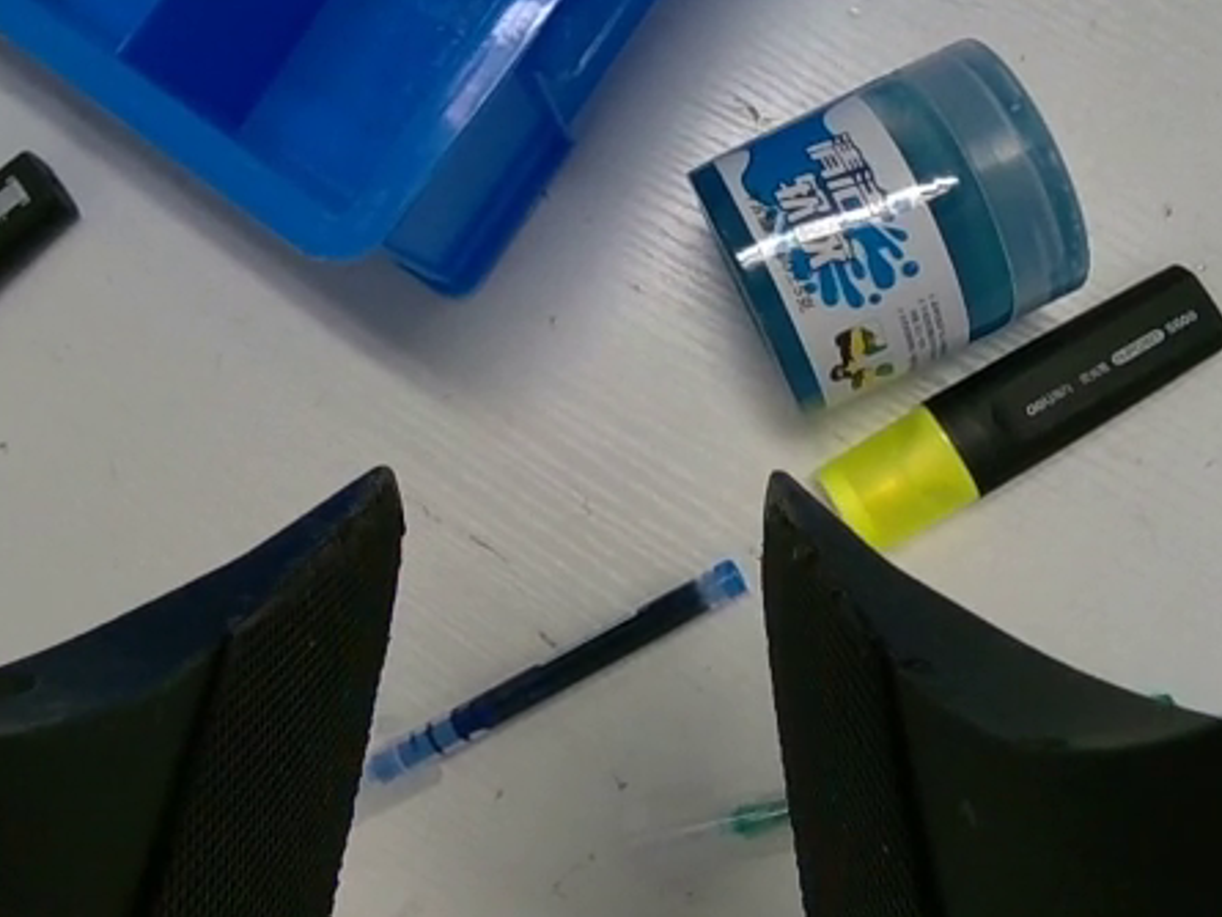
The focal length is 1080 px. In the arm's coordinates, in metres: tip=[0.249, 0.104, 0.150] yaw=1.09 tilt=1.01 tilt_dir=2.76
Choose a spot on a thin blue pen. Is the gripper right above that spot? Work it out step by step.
Thin blue pen: pixel (723, 586)
Spot straight below the gripper: (679, 498)
Gap right in the image ≈ 0.012 m
Gap up in the image ≈ -0.022 m
Image right, in the arm's axes = (cos(yaw), sin(yaw)) = (cos(1.09), sin(1.09)) = (0.462, 0.887)
Image up, in the arm's axes = (-sin(yaw), cos(yaw)) = (-0.887, 0.462)
Move = gap right · image right + gap up · image up = 0.012 · (0.462, 0.887) + (-0.022) · (-0.887, 0.462) = (0.025, 0.000) m
Goal = tip + move = (0.249, 0.104) + (0.025, 0.000) = (0.274, 0.104) m
Length of the move = √(0.025² + 0.000²) = 0.025 m
Lined up (within 0.02 m)? 0.025 ≥ 0.02, so no
